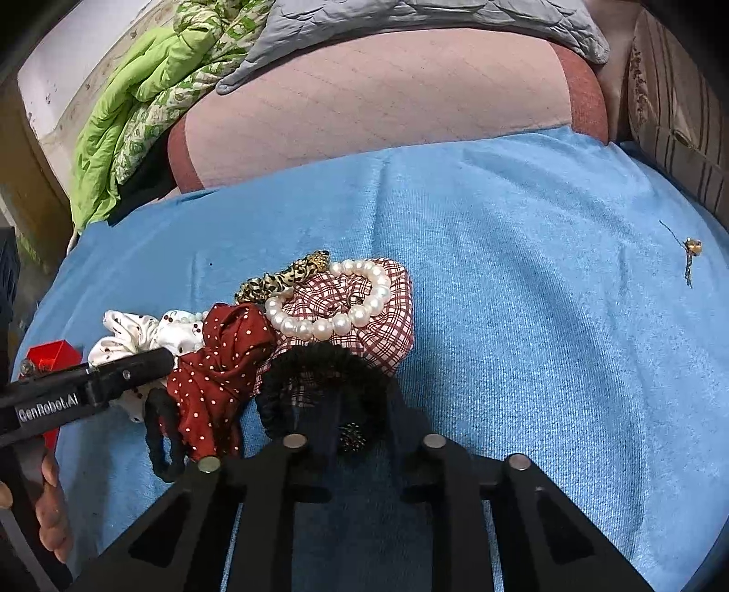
1. Give me the range from the camera to the pink bolster at (387,100). Use a full sentence.
The pink bolster at (387,100) appears at a camera distance of 29.5cm.
2. is the camera less than 30cm away from the blue sheet at (523,318)
(yes/no)
yes
3. For point (504,175) and the red dotted scrunchie at (218,364), whose distance to the camera is larger? Use a full sentence.
Of point (504,175) and the red dotted scrunchie at (218,364), the one with the larger depth is point (504,175).
4. Length of the straight line joining the pink bolster at (387,100) and point (504,175)? Use a full sentence.
Measured point to point, the pink bolster at (387,100) and point (504,175) are 20.1cm apart.
5. How far off is the checked scrunchie at (387,328) from whoever took this picture? Use a full sentence.
The range from the camera to the checked scrunchie at (387,328) is 12.7cm.
